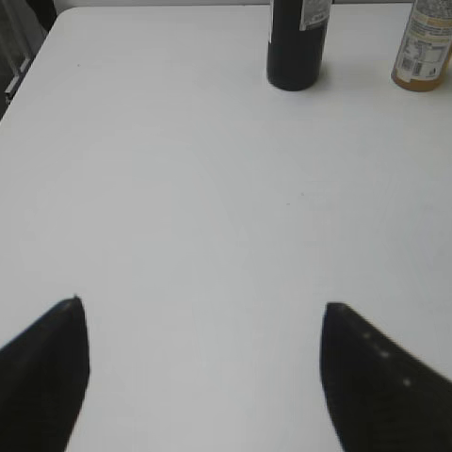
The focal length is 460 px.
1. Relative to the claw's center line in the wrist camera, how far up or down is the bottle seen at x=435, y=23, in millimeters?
Just 83 mm up.
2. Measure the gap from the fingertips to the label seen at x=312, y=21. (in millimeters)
The label seen at x=312, y=21 is 419 mm away.
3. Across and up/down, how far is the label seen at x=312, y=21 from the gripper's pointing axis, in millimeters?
It's 112 mm right and 85 mm up in the gripper's frame.
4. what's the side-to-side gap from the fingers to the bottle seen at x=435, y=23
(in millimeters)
My estimate is 226 mm right.
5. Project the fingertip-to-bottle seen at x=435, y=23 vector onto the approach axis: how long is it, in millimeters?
380 mm.
